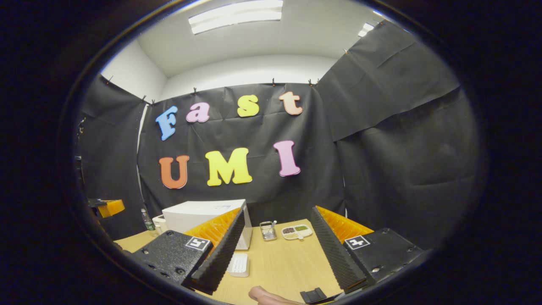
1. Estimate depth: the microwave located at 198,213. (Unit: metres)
0.528 m
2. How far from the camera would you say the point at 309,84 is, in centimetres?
115.7 cm
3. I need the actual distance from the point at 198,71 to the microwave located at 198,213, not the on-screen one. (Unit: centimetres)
194.8 cm
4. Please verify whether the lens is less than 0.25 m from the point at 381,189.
No
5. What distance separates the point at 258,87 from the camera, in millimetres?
1120 mm
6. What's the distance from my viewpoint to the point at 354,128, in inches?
30.9 in
